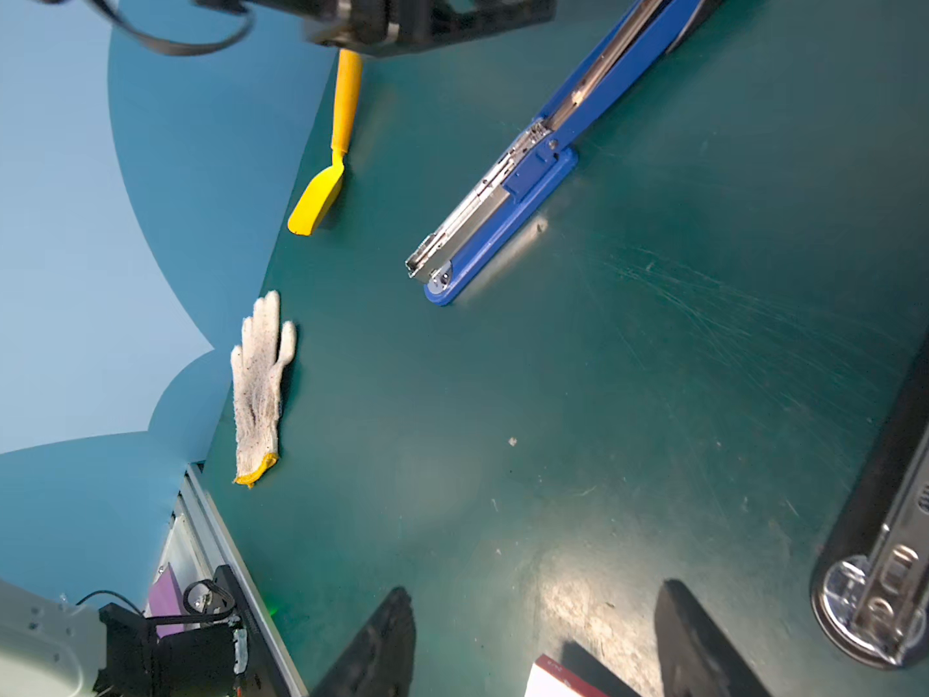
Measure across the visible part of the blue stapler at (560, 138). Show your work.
True size ≈ 3.1 cm
Opposite edges: (536, 117), (574, 151)
Size in the image = √((574 − 536)² + (151 − 117)²) = 51 px
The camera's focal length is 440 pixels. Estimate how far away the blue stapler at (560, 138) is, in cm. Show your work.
Distance = focal length × true size / size in the image = 440 × 3.1 / 51 = 26.7 cm
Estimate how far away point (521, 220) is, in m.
0.303
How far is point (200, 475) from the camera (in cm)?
62.0
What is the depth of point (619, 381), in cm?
24.1
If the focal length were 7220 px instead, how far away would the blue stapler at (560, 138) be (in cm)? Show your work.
Distance = focal length × true size / size in the image = 7220 × 3.1 / 51 = 438.9 cm
